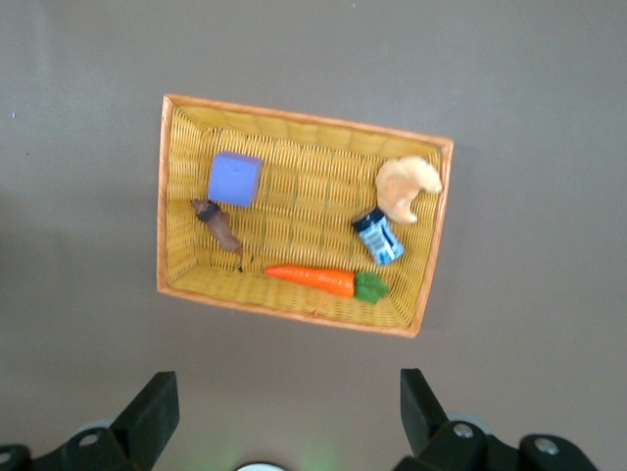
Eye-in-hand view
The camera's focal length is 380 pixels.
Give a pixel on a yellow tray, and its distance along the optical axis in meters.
(176, 206), 0.54m
